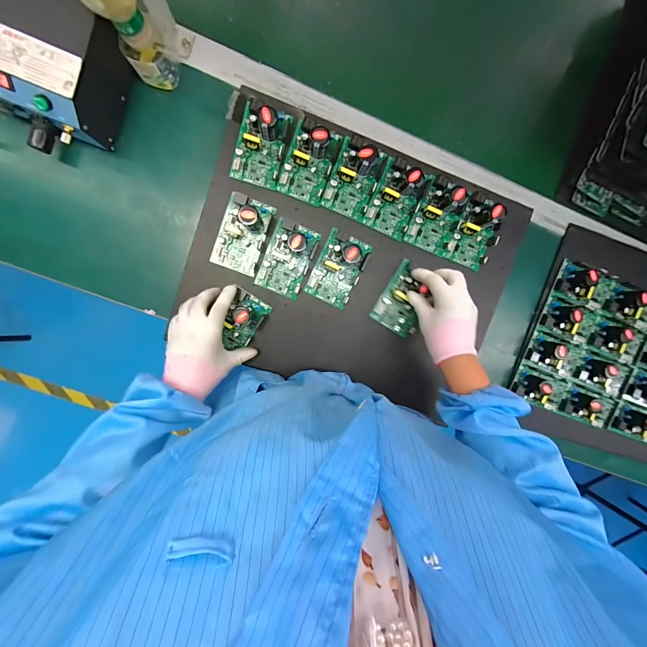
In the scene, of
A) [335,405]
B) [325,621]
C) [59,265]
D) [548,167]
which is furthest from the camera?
[548,167]

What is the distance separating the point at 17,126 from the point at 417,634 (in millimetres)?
765

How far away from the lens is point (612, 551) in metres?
0.281

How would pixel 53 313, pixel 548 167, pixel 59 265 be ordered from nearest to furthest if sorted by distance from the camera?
pixel 59 265, pixel 548 167, pixel 53 313

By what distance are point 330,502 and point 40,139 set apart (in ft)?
2.011

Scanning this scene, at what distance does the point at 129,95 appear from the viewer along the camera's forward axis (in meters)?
0.475

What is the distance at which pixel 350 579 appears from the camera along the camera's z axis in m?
0.139

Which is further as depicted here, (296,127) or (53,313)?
(53,313)

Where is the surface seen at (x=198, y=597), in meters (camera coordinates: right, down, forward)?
(-0.056, 0.123, 0.138)

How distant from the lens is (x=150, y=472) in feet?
0.687

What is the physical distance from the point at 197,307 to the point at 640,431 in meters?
0.868

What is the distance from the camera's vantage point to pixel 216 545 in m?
0.151

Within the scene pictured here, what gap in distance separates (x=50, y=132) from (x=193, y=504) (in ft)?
1.856

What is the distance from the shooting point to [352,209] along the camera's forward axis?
0.476m

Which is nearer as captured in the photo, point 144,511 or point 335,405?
point 144,511

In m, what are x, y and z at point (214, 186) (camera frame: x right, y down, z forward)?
(-0.162, -0.205, 0.458)

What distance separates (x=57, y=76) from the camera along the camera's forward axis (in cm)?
38.4

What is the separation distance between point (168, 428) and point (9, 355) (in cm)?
126.8

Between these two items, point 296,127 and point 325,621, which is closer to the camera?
point 325,621

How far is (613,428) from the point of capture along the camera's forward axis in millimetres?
629

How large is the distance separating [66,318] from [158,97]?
44.02 inches

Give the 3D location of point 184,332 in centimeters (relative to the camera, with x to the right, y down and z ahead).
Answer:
(-18.8, 1.2, 41.7)

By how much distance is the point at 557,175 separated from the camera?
572 millimetres
